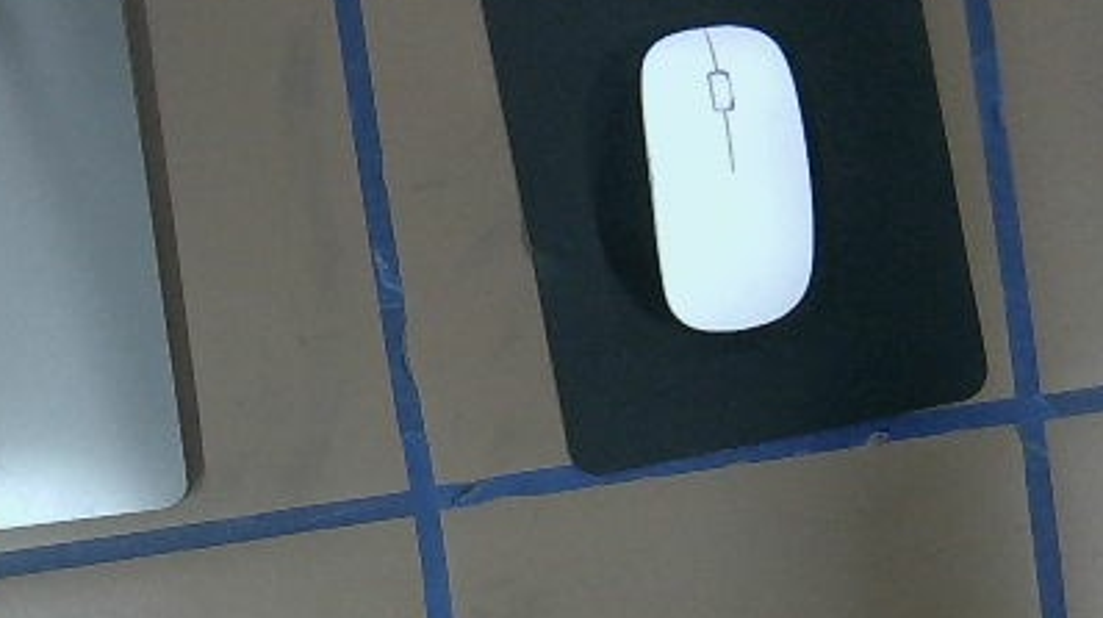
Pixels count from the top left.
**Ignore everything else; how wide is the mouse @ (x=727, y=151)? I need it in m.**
approximately 0.057 m

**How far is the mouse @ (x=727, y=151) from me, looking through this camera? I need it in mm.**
approximately 470 mm

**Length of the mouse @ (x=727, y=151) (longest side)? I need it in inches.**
approximately 4.4 in

